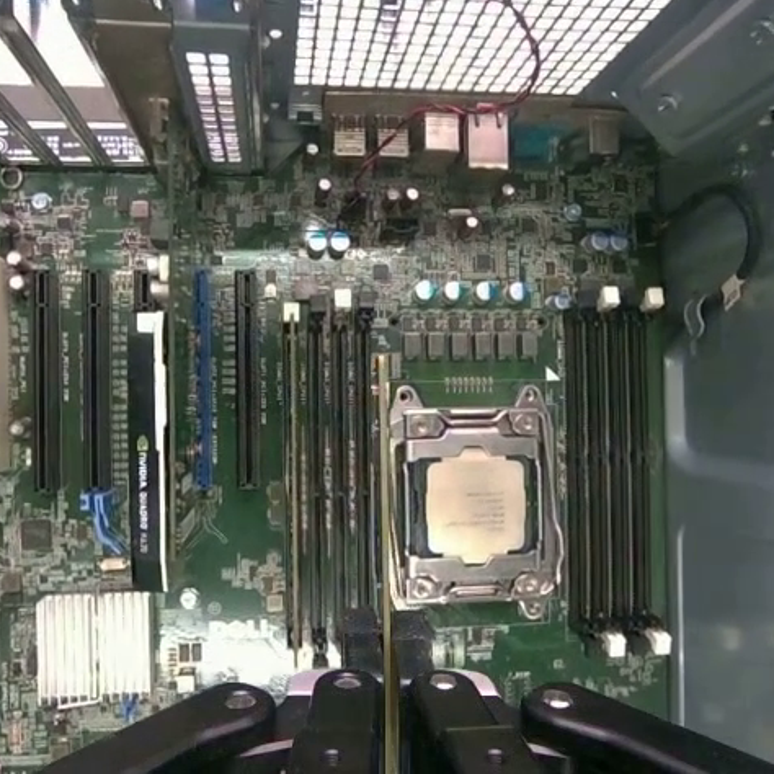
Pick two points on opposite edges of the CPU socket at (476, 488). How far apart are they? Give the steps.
True size: about 8.2 cm
Edges: (474, 408), (479, 599)
Size in the image = sqrt((479 - 474)^2 + (599 - 408)^2) = 191 px
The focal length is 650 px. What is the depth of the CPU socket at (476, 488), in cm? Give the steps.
Depth = focal length * true size / size in the image = 650 * 8.2 / 191 = 27.9 cm
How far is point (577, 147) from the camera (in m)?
0.275
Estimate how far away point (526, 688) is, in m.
0.282
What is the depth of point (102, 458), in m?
0.263
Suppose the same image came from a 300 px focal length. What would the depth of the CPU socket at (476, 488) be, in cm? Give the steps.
Depth = focal length * true size / size in the image = 300 * 8.2 / 191 = 12.9 cm
